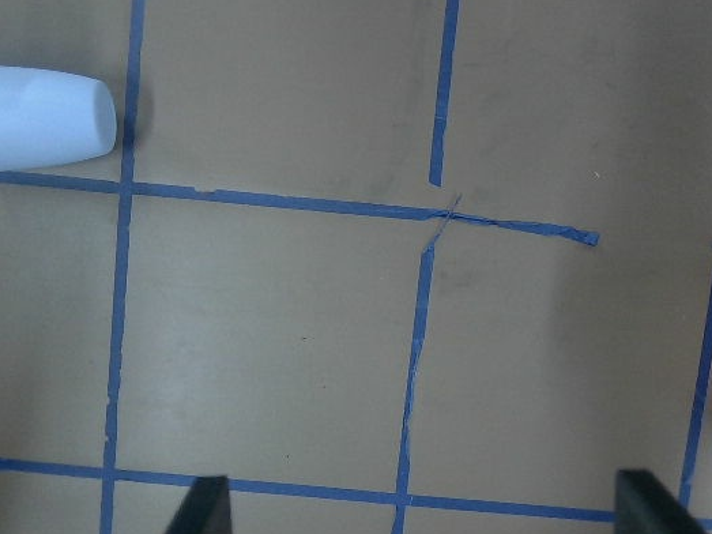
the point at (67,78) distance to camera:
44.9 cm.
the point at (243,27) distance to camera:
49.0 cm.
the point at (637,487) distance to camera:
13.4 cm.
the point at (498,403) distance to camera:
51.7 cm.
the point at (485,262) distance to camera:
50.5 cm.
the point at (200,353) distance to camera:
51.7 cm.
